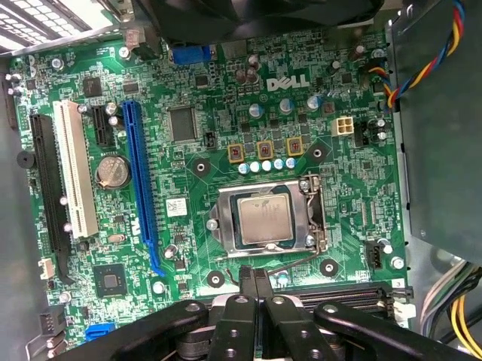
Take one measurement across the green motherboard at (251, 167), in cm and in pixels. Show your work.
True size ≈ 20.0 cm
Edges: (93, 193), (394, 145)
Apparent size = √((394 - 93)² + (193 - 145)²) = 305 px
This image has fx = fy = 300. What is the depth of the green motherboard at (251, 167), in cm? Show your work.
Distance = focal length × true size / apparent size = 300 × 20.0 / 305 = 19.7 cm
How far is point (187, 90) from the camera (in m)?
0.192
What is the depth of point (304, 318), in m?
0.101
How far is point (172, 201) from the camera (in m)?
0.197
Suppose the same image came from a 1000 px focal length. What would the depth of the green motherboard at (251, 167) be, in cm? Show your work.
Distance = focal length × true size / apparent size = 1000 × 20.0 / 305 = 65.6 cm
